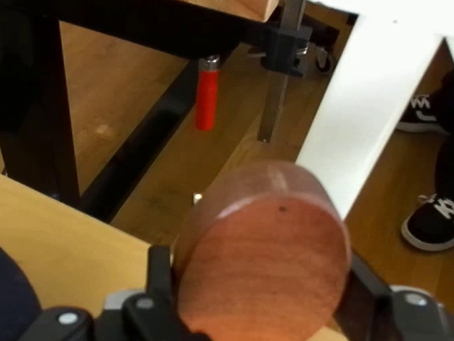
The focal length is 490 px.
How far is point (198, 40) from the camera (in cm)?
45.8
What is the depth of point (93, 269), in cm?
19.5
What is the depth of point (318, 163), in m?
0.229
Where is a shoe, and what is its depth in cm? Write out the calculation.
Position in the image: (435, 228)
Opposite edges: (430, 251), (450, 199)
Apparent size = sqrt((450 - 430)**2 + (251 - 199)**2) = 56 px
Actual size ~ 14.5 cm
Depth = focal length * actual size / apparent size = 490 * 14.5 / 56 = 126.9 cm
